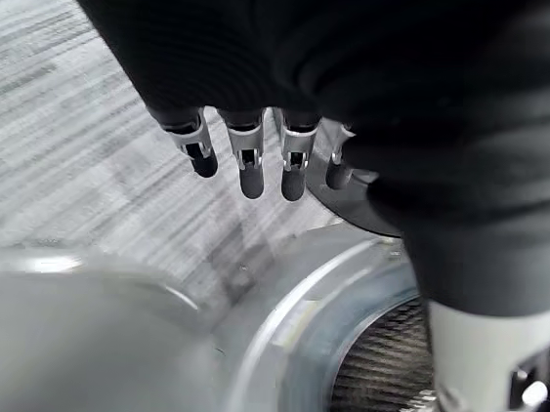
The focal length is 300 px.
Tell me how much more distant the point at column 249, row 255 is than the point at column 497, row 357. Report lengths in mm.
about 603 millimeters
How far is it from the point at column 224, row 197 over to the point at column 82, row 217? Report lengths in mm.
about 260 millimeters
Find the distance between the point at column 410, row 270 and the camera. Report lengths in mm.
about 426 millimeters
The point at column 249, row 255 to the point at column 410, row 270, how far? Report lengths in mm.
about 351 millimeters
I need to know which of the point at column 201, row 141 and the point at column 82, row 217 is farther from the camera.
the point at column 82, row 217
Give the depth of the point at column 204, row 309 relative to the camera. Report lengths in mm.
about 594 millimeters
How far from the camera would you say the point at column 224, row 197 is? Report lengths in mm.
about 667 millimeters
